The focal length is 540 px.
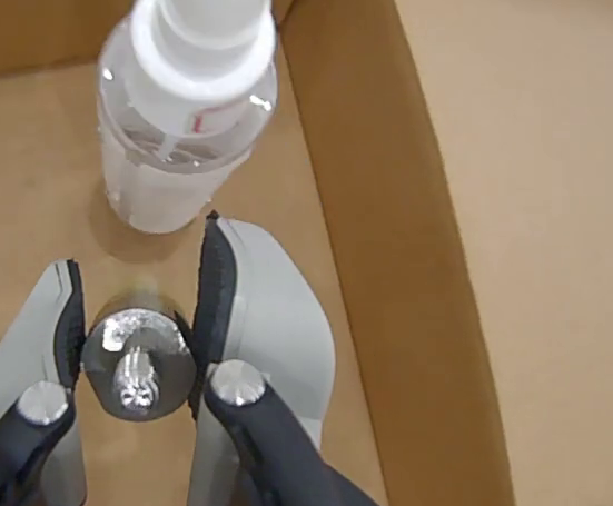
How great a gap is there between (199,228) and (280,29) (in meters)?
0.090

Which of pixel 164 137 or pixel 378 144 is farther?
pixel 378 144

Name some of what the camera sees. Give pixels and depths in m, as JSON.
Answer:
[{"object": "white cap", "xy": [193, 65], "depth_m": 0.089}]

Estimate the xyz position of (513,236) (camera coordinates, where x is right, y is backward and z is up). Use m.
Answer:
(0.060, -0.178, 0.005)

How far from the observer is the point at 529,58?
205 mm

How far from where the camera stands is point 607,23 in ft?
0.837

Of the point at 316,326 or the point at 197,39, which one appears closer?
the point at 197,39

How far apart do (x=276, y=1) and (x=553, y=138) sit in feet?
0.358

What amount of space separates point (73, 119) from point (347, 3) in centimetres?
10.7

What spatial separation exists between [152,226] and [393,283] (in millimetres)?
85

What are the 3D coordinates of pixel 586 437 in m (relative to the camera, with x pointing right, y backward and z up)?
(0.085, -0.185, -0.057)

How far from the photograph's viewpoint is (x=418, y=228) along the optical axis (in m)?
0.177

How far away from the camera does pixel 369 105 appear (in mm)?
186

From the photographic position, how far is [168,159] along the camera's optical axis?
0.373 feet

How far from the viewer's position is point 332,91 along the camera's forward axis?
0.203 meters

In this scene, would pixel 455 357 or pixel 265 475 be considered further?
pixel 455 357

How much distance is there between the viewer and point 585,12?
24.3cm

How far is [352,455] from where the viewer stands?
0.710 feet
